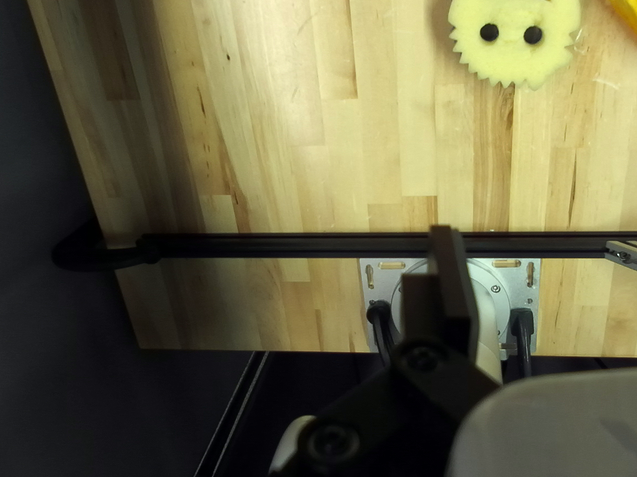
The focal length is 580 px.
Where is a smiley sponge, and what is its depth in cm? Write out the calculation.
Location: (514, 3)
Endpoints: (449, 9), (577, 28)
Span in pixels = √((577 - 449)² + (28 - 9)²) = 129 px
Actual span ≈ 10.0 cm
Depth = focal length · actual span / span in pixels = 580 · 10.0 / 129 = 45.0 cm
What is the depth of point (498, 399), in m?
0.08
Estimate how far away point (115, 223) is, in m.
0.63
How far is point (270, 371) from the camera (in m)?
1.07
